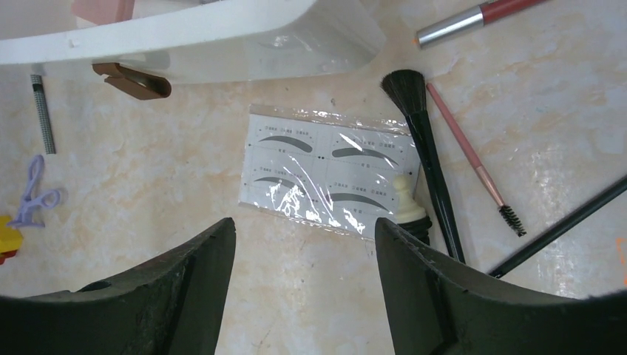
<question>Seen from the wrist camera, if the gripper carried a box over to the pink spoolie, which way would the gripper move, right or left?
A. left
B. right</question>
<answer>B. right</answer>
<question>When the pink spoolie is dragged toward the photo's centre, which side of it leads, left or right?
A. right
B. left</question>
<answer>B. left</answer>
